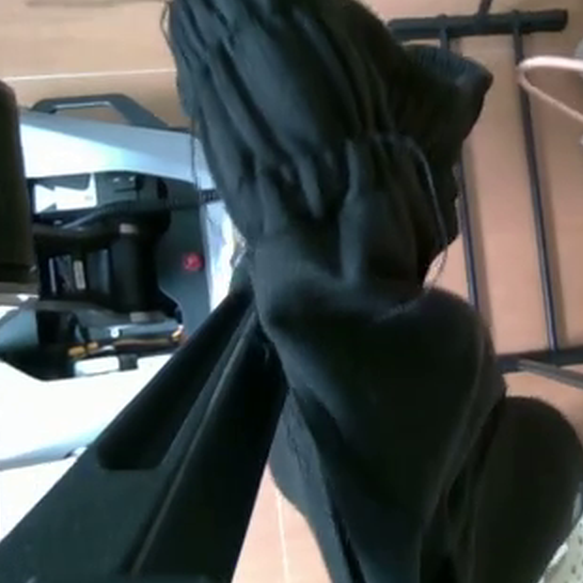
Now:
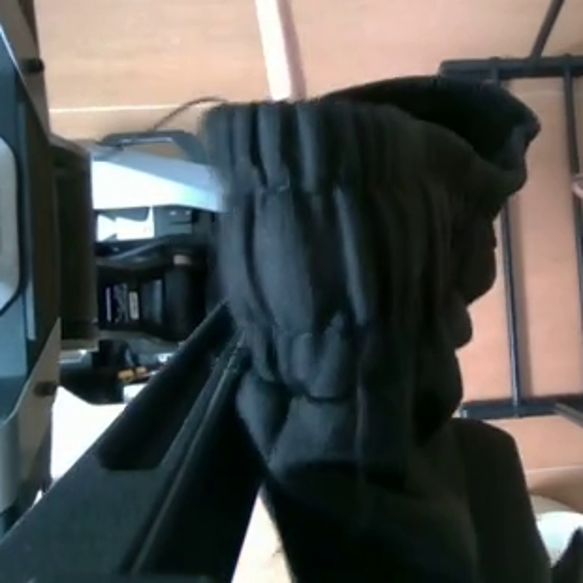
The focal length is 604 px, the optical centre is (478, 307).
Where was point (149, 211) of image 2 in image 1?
[90, 178]
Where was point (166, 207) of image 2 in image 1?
[108, 174]
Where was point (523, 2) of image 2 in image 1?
out of view
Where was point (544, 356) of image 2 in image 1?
[505, 314]
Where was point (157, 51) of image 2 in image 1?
[89, 15]
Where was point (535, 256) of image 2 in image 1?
[492, 215]
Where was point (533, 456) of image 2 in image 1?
hidden
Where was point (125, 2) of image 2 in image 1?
out of view
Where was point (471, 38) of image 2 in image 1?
out of view
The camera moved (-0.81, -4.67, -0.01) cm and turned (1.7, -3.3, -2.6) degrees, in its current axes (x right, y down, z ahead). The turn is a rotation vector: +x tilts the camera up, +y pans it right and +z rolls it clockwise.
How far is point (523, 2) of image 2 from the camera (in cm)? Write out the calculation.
In image 1: out of view, so can't triangulate
Depth: about 127.5 cm
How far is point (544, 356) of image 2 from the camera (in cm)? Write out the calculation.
In image 1: (505, 314)
Lens distortion: small
Without the rotation = (505, 314) rotated by (-1.7, 3.3, 2.6) degrees = (539, 334)
Parallax in y = 334 - 356 = -22 px
Pixels from centre = 334 - 307 = 27 px
Depth = (focal length * move down - pixels from centre * move ahead) / parallax = (604 * (-4.67) - 27 * (-0.01)) / (-22) = (-2820.68 - (-0.27)) / (-22) = -2820.41 / (-22) = 128.2 cm
